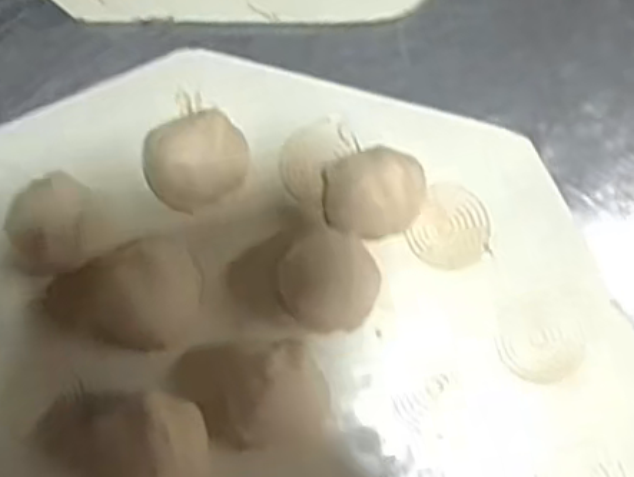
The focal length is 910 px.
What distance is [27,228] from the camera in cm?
43.9

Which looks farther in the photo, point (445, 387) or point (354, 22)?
point (354, 22)

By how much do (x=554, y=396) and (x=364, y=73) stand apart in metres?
0.194

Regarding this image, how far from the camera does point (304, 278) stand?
42.7cm

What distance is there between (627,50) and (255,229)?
22.9 cm

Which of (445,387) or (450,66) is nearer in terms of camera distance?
(445,387)

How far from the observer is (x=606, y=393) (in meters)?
0.457

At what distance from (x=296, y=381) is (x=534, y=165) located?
0.542 feet

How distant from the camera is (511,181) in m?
0.472

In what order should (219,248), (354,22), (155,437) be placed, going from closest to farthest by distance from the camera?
(155,437) < (219,248) < (354,22)

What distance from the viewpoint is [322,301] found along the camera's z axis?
431mm

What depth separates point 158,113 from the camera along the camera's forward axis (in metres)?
0.476

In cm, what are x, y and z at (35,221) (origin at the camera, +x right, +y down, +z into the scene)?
(-13.5, -0.8, 43.8)

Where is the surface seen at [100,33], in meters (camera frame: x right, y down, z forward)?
(-0.121, -0.114, 0.502)

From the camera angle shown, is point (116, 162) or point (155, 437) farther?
point (116, 162)

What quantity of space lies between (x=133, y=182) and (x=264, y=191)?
67mm

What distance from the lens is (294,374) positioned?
43.0 cm

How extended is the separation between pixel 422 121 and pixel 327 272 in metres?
0.107

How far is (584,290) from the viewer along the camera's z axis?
0.465 meters

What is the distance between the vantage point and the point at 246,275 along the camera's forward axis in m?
0.459

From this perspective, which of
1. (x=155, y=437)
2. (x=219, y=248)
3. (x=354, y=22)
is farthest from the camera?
(x=354, y=22)

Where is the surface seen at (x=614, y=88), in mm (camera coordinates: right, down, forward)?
(163, -82, 498)

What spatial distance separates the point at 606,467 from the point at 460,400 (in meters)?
0.075
